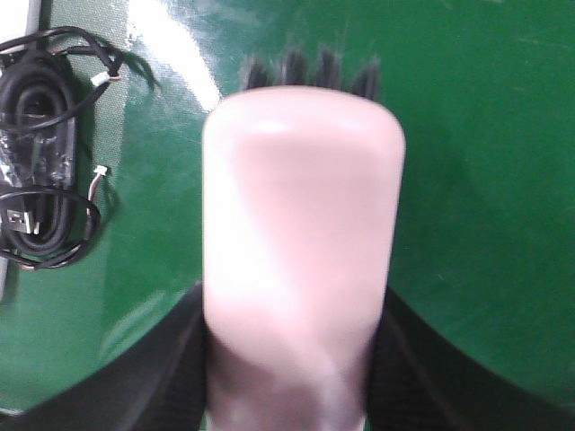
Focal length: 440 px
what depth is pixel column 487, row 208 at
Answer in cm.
approximately 23.6 cm
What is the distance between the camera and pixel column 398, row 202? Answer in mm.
approximately 238 mm
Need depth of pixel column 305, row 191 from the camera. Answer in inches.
approximately 3.5 in
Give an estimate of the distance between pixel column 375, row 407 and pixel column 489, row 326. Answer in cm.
approximately 17.1 cm
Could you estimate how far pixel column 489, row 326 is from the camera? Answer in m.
approximately 0.253 m
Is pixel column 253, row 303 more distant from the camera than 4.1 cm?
yes
